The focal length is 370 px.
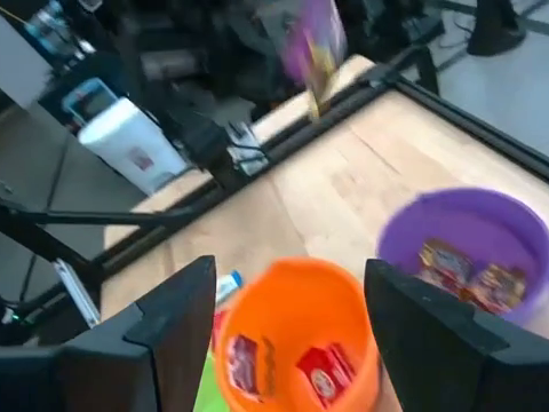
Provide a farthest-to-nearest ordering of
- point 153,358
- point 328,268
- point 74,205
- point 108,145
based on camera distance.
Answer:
point 74,205 > point 108,145 > point 328,268 > point 153,358

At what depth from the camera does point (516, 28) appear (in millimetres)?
1883

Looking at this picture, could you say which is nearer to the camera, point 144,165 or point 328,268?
point 328,268

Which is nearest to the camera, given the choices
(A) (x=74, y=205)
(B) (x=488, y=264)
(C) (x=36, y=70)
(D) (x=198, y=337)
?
(D) (x=198, y=337)

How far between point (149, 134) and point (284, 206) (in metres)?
1.917

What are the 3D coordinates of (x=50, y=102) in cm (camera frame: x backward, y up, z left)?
(-240.7, 69.5, 150.0)

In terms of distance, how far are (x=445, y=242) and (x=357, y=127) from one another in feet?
1.101

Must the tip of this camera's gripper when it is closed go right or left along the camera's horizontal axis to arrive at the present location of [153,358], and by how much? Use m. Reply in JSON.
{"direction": "left", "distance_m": 0.025}

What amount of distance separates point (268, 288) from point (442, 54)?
7.038 ft

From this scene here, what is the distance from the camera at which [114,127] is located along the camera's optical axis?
2.199 m

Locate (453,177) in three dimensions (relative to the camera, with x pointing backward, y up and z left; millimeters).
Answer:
(-537, 40, -254)

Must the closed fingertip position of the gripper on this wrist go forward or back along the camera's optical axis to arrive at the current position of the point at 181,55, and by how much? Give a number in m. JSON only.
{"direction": "forward", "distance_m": 0.142}

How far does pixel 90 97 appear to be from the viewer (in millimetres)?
2442

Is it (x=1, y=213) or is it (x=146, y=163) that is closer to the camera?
(x=1, y=213)

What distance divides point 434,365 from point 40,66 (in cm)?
537.3

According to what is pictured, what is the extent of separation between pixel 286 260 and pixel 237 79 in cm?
20.7

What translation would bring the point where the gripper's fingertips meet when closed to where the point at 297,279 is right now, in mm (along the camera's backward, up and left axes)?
(-301, -62, -20)

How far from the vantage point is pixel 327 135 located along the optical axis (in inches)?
28.86

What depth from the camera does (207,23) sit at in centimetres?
24.6

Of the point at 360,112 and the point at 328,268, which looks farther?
the point at 360,112

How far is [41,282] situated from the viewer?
2.543m

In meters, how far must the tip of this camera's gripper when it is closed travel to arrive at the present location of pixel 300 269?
0.295

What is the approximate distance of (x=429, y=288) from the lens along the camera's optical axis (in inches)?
3.39

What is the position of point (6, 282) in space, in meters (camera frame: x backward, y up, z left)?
(-2.729, -0.584, 2.063)

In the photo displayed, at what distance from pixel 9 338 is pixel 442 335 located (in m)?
0.985

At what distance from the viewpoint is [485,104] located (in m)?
1.724

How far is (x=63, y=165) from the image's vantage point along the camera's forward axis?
3.716 m
